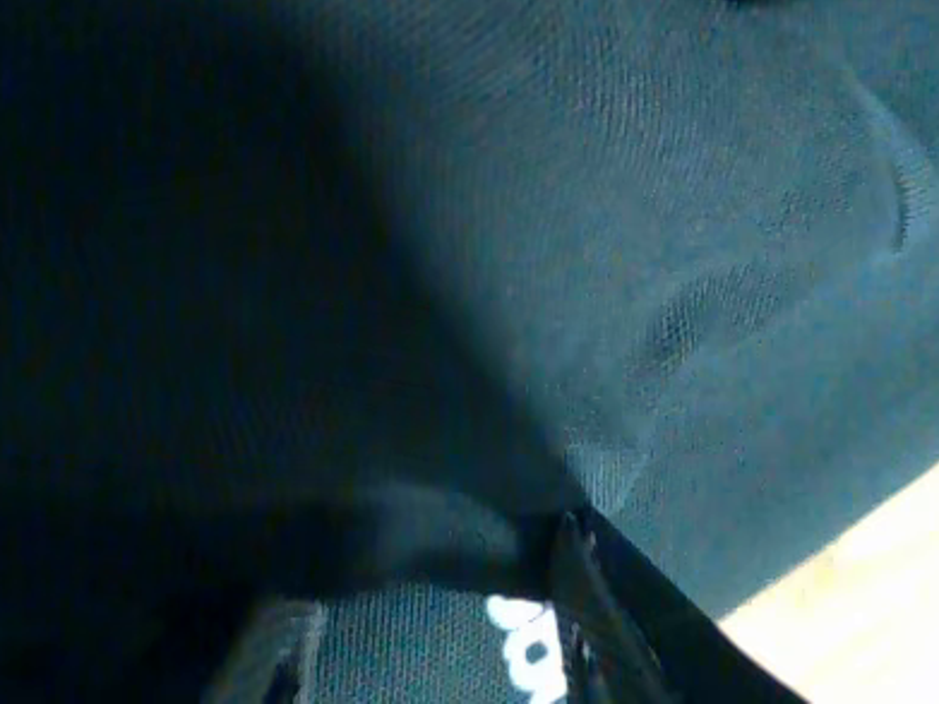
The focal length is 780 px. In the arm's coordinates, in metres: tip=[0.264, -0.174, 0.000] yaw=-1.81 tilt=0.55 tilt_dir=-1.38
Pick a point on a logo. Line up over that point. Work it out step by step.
Logo: at (517, 647)
Spot straight below the gripper: (413, 533)
Offset right in the image ~ 0.014 m
Offset up in the image ~ -0.018 m
Image right, in the arm's axes = (cos(yaw), sin(yaw)) = (cos(-1.81), sin(-1.81)) = (-0.237, -0.972)
Image up, in the arm's axes = (-sin(yaw), cos(yaw)) = (0.972, -0.237)
Move = offset right * image right + offset up * image up = 0.014 * (-0.237, -0.972) + (-0.018) * (0.972, -0.237) = (-0.021, -0.009) m
New position = tip + move = (0.264, -0.174) + (-0.021, -0.009) = (0.243, -0.183) m
Distance to move = sqrt((-0.021)**2 + (-0.009)**2) = 0.023 m
Lined up before the move (within 0.02 m)? 0.023 >= 0.02, so no
